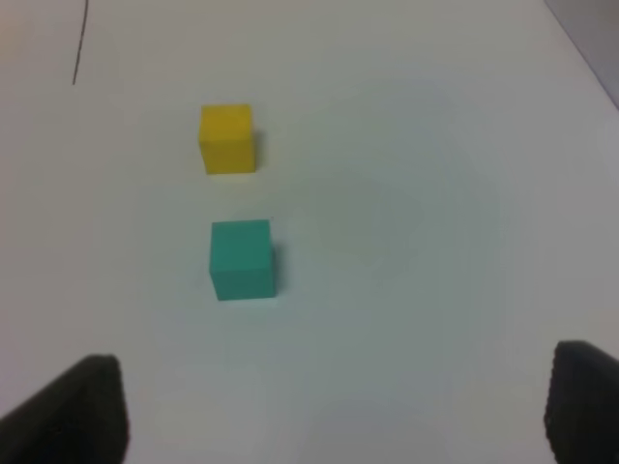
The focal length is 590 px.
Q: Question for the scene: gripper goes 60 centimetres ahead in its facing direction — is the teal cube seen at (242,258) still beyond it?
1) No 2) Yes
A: 1
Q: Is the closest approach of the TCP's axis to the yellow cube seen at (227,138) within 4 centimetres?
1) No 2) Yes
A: 1
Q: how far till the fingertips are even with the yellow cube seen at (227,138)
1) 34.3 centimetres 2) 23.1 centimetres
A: 1
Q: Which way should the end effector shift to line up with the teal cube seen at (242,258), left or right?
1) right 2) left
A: 2
